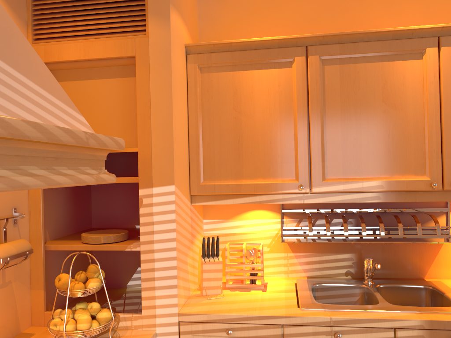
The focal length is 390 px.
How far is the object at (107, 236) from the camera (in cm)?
192.4
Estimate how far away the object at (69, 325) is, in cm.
151.5
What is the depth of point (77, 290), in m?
1.55
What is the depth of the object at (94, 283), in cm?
160.6
